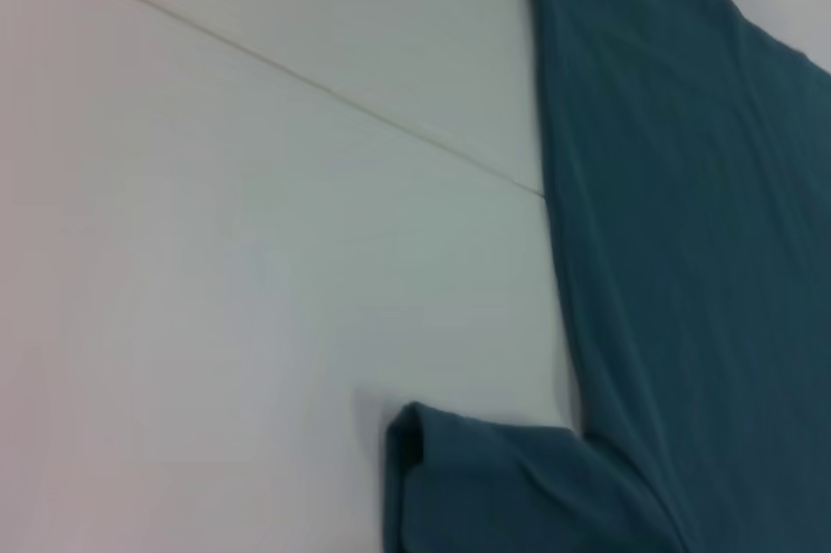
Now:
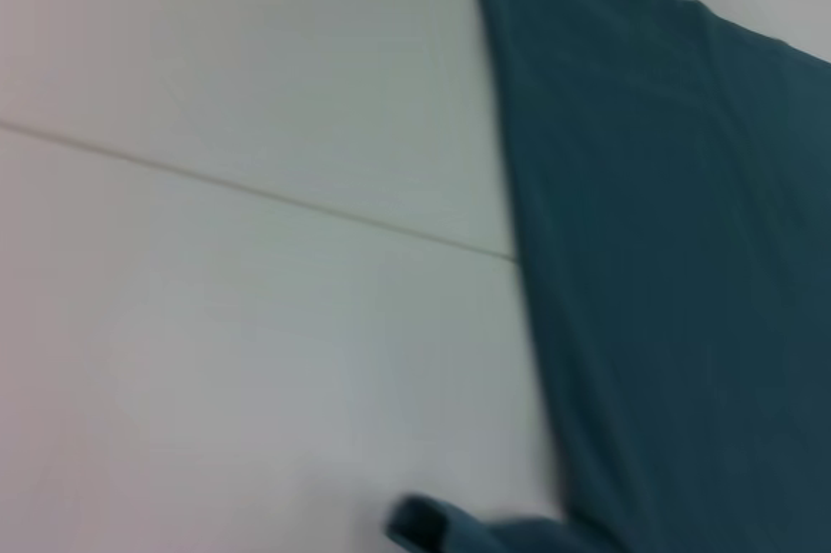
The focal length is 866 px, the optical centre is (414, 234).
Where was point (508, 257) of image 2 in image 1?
[535, 191]
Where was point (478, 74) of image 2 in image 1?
[520, 19]
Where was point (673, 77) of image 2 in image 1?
[702, 64]
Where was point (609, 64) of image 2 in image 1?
[644, 38]
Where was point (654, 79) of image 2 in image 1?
[685, 61]
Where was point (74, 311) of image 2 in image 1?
[115, 146]
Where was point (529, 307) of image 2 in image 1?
[555, 241]
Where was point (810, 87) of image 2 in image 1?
[826, 101]
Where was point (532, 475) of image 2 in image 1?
[547, 395]
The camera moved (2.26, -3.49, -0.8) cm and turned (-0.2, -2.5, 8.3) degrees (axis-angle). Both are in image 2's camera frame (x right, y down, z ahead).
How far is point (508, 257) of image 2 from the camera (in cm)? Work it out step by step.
Same point in image 1: (535, 191)
Lens distortion: small
Without the rotation = (535, 191) rotated by (0.2, 2.5, -8.3) degrees = (566, 168)
Parallax in y = 168 - 257 = -89 px
Pixels from centre = 168 - 234 = -66 px
Depth = (focal length * move down - pixels from centre * move ahead) / parallax = (866 * (-3.49) - (-66) * (-0.8)) / (-89) = (-3022.34 - 52.8) / (-89) = -3075.14 / (-89) = 34.6 cm
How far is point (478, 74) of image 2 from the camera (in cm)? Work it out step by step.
Same point in image 1: (520, 19)
Lens distortion: small
Without the rotation = (520, 19) rotated by (0.2, 2.5, -8.3) degrees = (526, -1)
Parallax in y = -1 - 74 = -75 px
Pixels from centre = -1 - 234 = -235 px
Depth = (focal length * move down - pixels from centre * move ahead) / parallax = (866 * (-3.49) - (-235) * (-0.8)) / (-75) = (-3022.34 - 188) / (-75) = -3210.34 / (-75) = 42.8 cm
